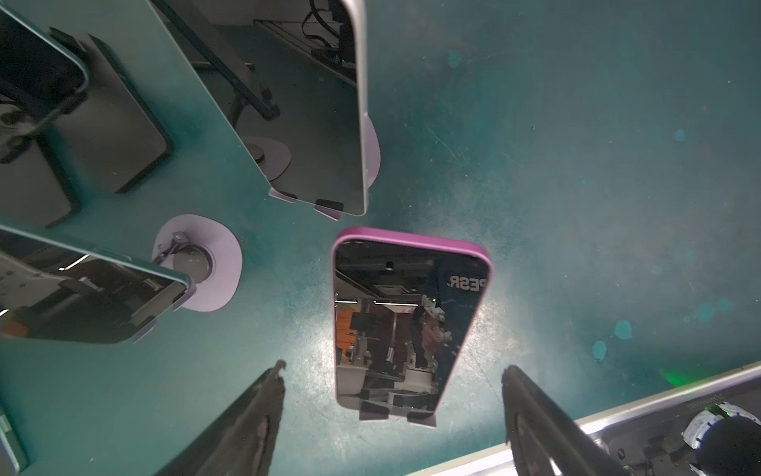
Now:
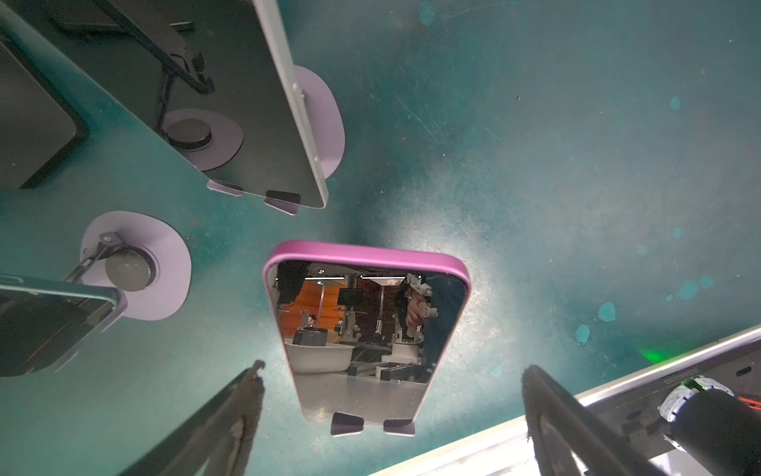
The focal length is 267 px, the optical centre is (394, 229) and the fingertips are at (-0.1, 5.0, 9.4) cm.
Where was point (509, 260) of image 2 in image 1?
[526, 273]
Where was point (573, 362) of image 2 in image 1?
[590, 378]
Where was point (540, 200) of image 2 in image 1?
[554, 218]
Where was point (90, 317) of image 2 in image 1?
[166, 298]
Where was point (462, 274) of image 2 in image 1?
[487, 255]
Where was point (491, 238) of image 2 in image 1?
[508, 252]
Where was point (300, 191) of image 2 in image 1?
[343, 200]
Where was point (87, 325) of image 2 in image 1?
[164, 305]
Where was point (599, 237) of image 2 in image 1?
[612, 255]
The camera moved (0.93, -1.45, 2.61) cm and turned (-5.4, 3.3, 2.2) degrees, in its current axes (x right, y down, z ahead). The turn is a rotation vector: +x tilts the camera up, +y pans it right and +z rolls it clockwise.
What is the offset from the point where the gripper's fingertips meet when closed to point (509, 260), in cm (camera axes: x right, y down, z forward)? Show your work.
Match in image 1: (526, 273)
Lens distortion: small
Without the rotation = (526, 273) rotated by (5.4, -3.3, -2.2) degrees = (507, 242)
Parallax in y = 242 - 260 = -18 px
Pixels from centre = 242 - 229 = 13 px
Depth = (focal length * move down - pixels from centre * move ahead) / parallax = (267 * (-1.45) - 13 * 2.61) / (-18) = (-387.15 - 33.93) / (-18) = -421.08 / (-18) = 23.4 cm
Right of the camera: about 10.1 cm
Down from the camera: about 2.5 cm
From the fingertips = (right, down, depth) - fingertips = (10.1, 2.5, 23.4) - (-0.1, 5.0, 9.4) = (10.2, -2.5, 14.0) cm
Would the fingertips close on that exact spot? no
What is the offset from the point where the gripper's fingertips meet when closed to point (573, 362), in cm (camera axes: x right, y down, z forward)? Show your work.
Match in image 1: (590, 378)
Lens distortion: small
Without the rotation = (590, 378) rotated by (5.4, -3.3, -2.2) degrees = (564, 335)
Parallax in y = 335 - 362 = -27 px
Pixels from centre = 335 - 229 = 106 px
Depth = (focal length * move down - pixels from centre * move ahead) / parallax = (267 * (-1.45) - 106 * 2.61) / (-27) = (-387.15 - 276.66) / (-27) = -663.81 / (-27) = 24.6 cm
Right of the camera: about 16.5 cm
Down from the camera: about 11.5 cm
From the fingertips = (right, down, depth) - fingertips = (16.5, 11.5, 24.6) - (-0.1, 5.0, 9.4) = (16.6, 6.5, 15.2) cm
Would the fingertips close on that exact spot? no
